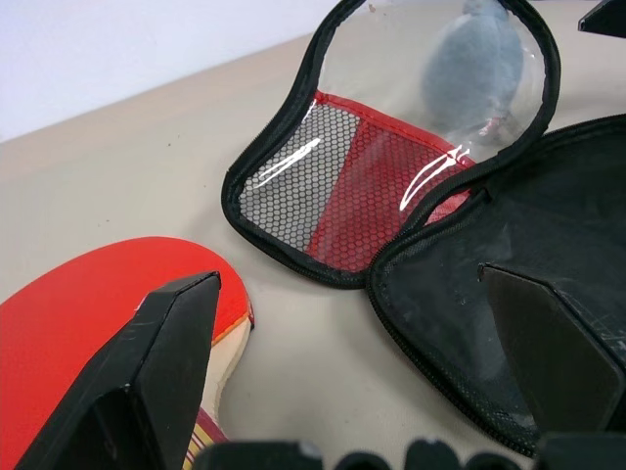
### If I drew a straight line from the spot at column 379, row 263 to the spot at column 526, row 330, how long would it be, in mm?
96 mm.

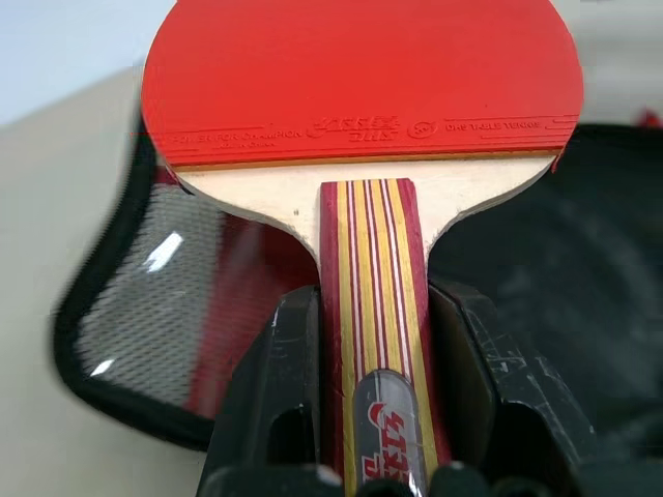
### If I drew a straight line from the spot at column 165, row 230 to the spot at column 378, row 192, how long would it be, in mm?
129 mm.

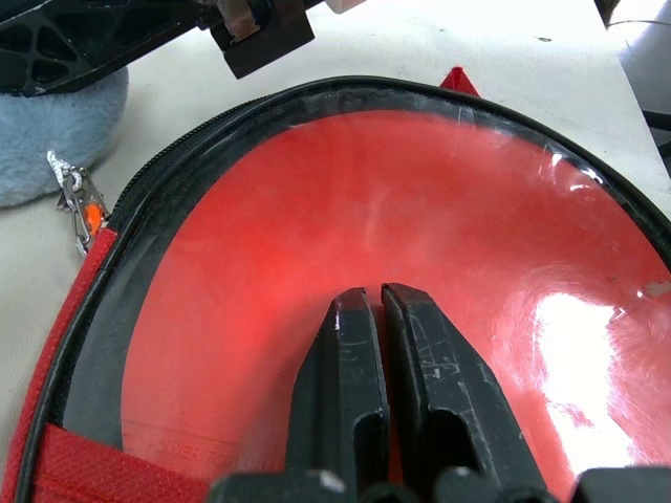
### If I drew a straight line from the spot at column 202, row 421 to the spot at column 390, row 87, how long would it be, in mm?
127 mm.

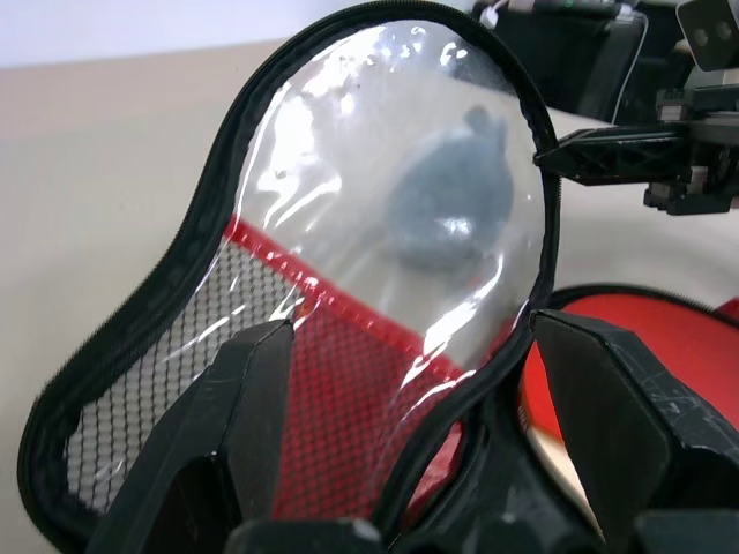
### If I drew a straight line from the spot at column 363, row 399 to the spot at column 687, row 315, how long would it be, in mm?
202 mm.

